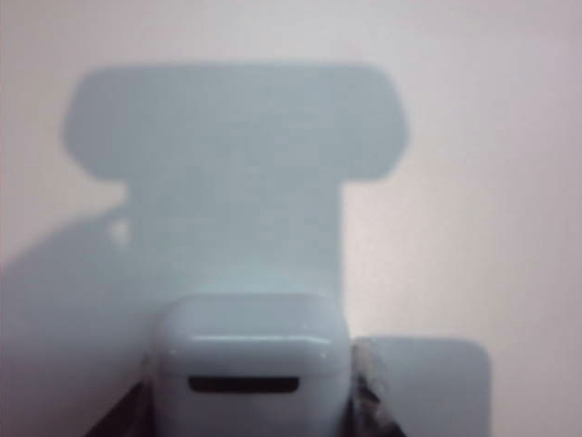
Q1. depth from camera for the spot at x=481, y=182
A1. Around 4.0 in.

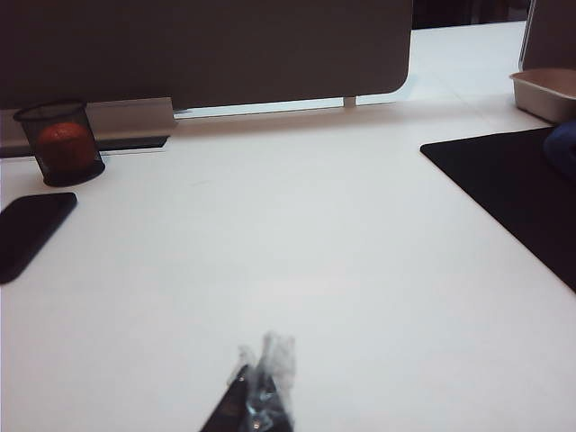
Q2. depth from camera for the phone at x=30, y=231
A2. Around 17.8 in.

